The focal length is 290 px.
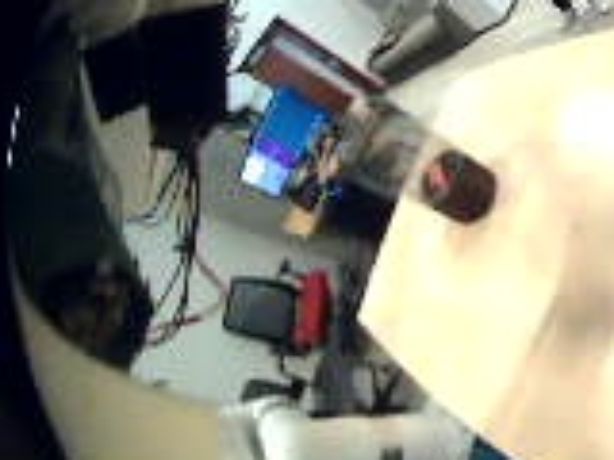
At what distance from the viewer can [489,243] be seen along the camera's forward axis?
0.405 meters

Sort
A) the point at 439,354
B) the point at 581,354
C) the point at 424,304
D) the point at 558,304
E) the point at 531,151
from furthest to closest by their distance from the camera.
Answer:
the point at 424,304 → the point at 439,354 → the point at 531,151 → the point at 558,304 → the point at 581,354

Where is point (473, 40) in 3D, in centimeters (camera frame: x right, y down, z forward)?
(135.1, -193.2, 224.6)

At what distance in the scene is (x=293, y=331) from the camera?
7.432 feet

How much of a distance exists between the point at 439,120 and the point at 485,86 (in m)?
0.173

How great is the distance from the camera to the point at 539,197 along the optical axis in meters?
0.325

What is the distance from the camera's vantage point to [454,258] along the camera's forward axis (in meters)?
0.483

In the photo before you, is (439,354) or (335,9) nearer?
(439,354)

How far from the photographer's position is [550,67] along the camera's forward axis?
373mm

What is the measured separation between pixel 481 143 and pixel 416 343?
0.430 metres

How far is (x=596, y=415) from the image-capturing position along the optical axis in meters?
0.170

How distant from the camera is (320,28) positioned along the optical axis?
12.044 feet

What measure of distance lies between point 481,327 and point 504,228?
6.53 inches

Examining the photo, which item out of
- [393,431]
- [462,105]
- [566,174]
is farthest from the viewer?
[462,105]

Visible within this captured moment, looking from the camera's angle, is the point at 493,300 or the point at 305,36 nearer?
the point at 493,300

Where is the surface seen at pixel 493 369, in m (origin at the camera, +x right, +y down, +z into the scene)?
(0.227, 0.209, 0.333)

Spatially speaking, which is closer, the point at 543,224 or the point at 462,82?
the point at 543,224

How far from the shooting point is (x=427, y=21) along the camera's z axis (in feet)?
7.989

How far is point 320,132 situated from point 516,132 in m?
1.640

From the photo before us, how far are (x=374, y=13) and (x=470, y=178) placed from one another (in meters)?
4.469

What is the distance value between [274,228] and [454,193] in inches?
95.59

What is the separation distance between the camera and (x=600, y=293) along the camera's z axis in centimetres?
19.9

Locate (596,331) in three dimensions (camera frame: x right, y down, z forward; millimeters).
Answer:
(285, 129, 194)
